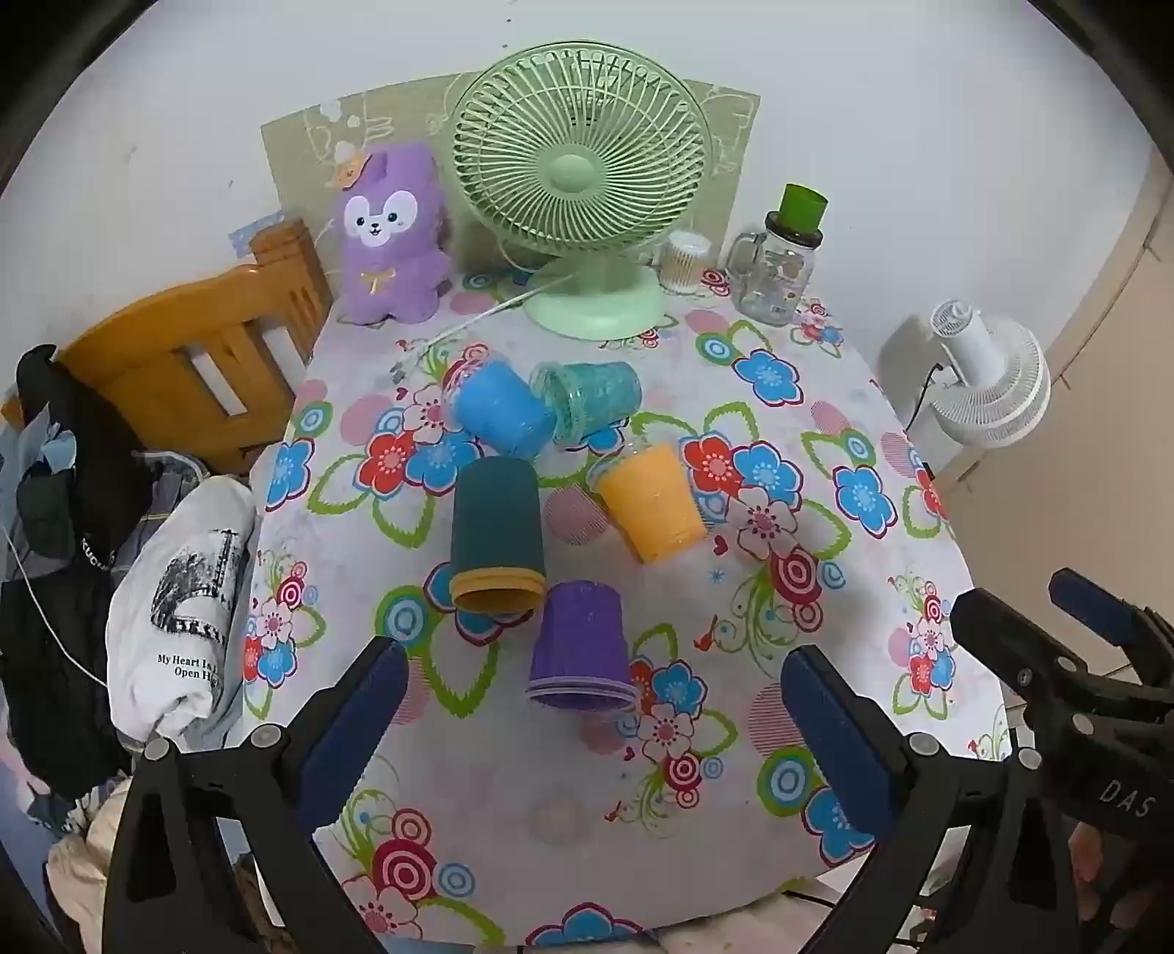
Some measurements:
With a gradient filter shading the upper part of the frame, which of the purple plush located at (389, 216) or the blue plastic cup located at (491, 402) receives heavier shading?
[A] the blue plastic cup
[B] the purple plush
[B] the purple plush
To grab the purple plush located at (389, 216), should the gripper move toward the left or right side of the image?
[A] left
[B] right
[A] left
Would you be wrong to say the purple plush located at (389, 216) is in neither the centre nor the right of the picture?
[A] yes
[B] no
[B] no
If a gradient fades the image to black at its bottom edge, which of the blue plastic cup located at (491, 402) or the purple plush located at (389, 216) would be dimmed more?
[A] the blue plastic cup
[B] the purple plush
[A] the blue plastic cup
